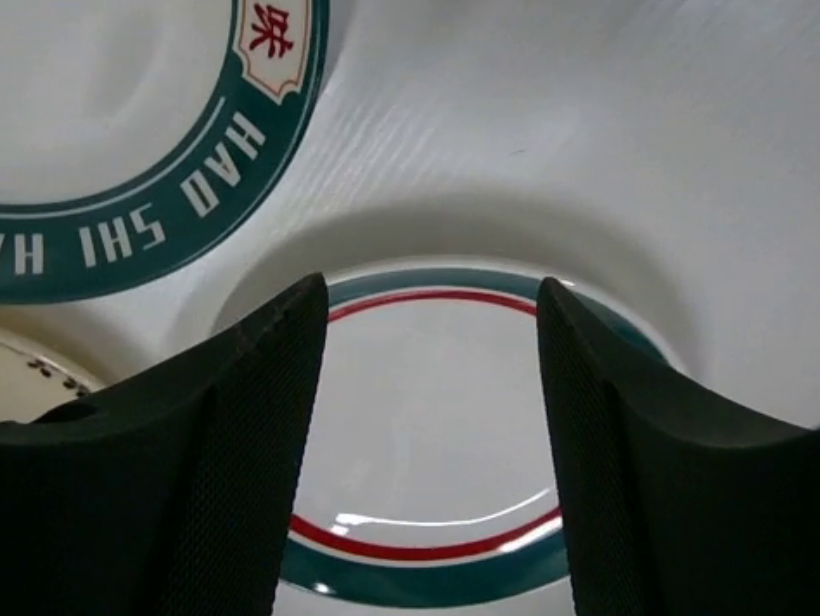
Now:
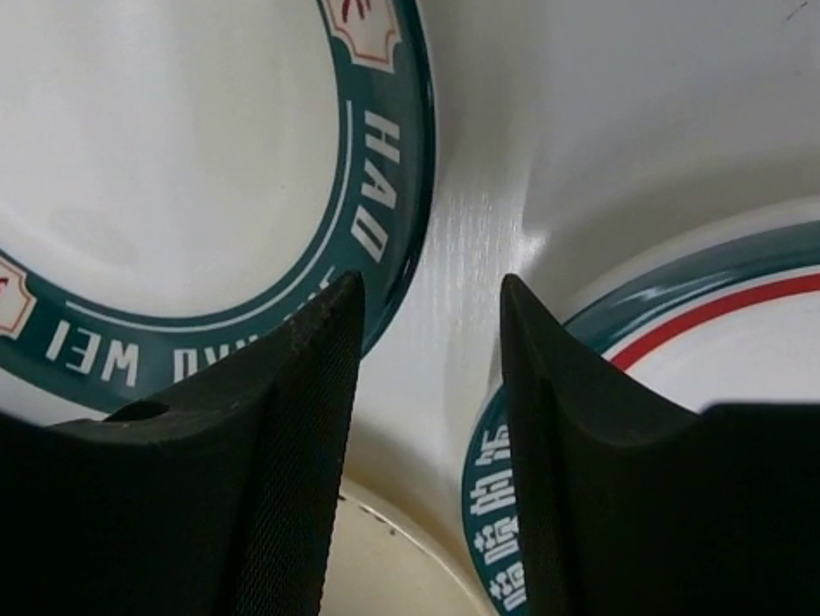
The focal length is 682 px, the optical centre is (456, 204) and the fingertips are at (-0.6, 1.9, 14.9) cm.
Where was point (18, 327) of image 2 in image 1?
out of view
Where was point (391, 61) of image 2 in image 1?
[282, 97]
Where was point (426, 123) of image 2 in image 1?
[292, 150]
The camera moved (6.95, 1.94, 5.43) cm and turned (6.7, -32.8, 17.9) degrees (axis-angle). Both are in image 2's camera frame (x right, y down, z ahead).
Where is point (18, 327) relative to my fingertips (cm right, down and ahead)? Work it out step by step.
In image 1: out of view, so can't triangulate
Estimated depth ≈ 20.8 cm
Right of the camera ≈ -13.6 cm
Down from the camera ≈ 3.8 cm
From the fingertips = (right, down, depth) − fingertips = (-13.6, 3.8, 20.8) − (-0.6, 1.9, 14.9) = (-13.0, 1.9, 5.9) cm
Would the fingertips close on that exact spot? no
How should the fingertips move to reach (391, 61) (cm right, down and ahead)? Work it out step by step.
In image 1: (282, 97)
Lens distortion: small
With the camera's turn undone = (282, 97) rotated by (-6.7, 32.8, -17.9) degrees = (665, 174)
Disparity in x = 665 − 391 = 274 px
Pixels from centre = 665 − 456 = 209 px
Depth = (focal length × move right − pixels from centre × move ahead) ÷ disparity = (682 × 6.95 − 209 × 5.43) ÷ 274 = (4739.9 − 1134.87) ÷ 274 = 3605.03 ÷ 274 = 13.2 cm
Right of the camera = (x − centre x) × depth ÷ focal length = (391 − 456) × 13.2 ÷ 682 = -1.3 cm
Down from the camera = (y − centre y) × depth ÷ focal length = (61 − 204) × 13.2 ÷ 682 = -2.8 cm
From the fingertips = (right, down, depth) − fingertips = (-1.3, -2.8, 13.2) − (-0.6, 1.9, 14.9) = (-0.7, -4.7, -1.7) cm
Would the fingertips close on that exact spot? no
